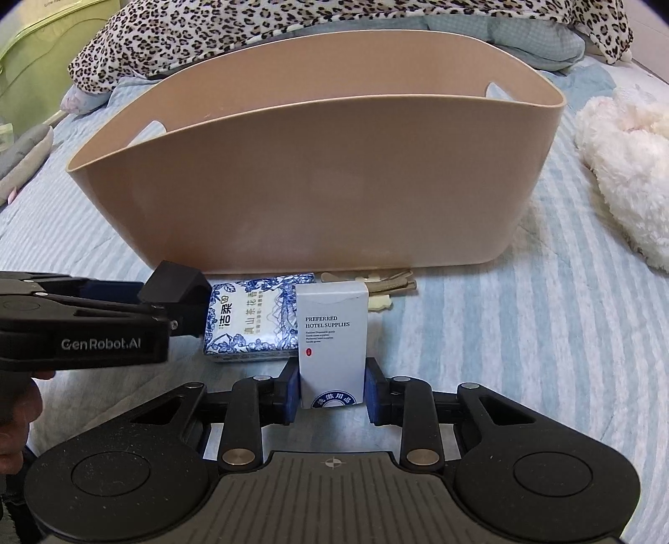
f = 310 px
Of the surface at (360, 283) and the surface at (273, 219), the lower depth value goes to the surface at (360, 283).
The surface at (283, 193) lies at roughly 13.5 cm from the camera.
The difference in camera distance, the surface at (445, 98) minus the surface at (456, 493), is 4.3 cm.
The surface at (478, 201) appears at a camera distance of 13.4 cm.
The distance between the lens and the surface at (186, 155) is 11.4 cm.
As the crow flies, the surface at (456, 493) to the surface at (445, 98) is 11.6 cm.
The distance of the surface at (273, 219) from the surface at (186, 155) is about 5.4 cm.
